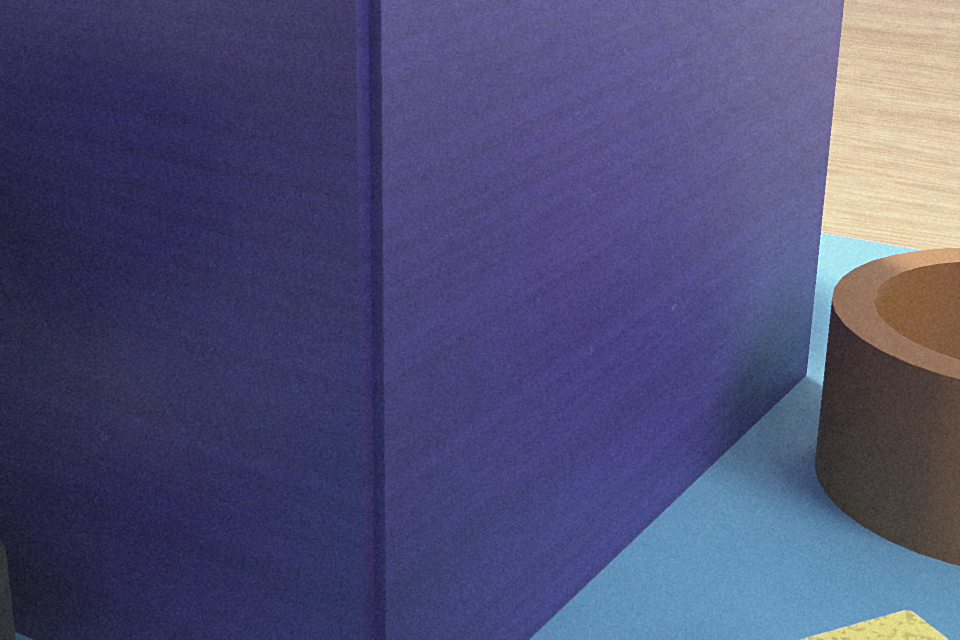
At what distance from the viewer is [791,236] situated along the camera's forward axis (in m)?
0.461

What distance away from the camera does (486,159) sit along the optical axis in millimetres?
305

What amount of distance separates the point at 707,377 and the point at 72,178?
0.602ft

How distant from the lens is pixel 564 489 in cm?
36.7

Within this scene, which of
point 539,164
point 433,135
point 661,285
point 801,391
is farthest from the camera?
point 801,391

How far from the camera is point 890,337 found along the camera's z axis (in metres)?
0.406

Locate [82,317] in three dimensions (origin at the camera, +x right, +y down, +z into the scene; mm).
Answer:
(-77, 0, 322)

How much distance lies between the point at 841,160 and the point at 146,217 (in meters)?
2.892

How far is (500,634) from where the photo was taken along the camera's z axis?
0.354 metres

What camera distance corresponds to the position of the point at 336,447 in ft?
0.976

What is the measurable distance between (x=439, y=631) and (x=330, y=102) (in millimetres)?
114

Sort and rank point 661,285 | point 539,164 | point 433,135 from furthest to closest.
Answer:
point 661,285, point 539,164, point 433,135

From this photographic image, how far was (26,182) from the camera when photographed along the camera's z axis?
1.042 ft

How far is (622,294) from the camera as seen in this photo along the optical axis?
0.371 meters

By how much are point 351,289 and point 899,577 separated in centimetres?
17.7

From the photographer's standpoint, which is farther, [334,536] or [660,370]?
[660,370]

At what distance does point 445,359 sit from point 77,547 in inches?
3.75

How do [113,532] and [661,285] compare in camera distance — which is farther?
[661,285]

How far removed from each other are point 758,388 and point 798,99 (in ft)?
0.267

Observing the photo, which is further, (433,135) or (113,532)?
(113,532)

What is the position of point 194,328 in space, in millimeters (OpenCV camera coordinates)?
(-53, 2, 307)

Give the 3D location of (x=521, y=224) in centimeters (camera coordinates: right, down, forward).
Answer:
(0.8, -1.9, 32.2)

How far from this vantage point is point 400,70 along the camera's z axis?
0.274 m
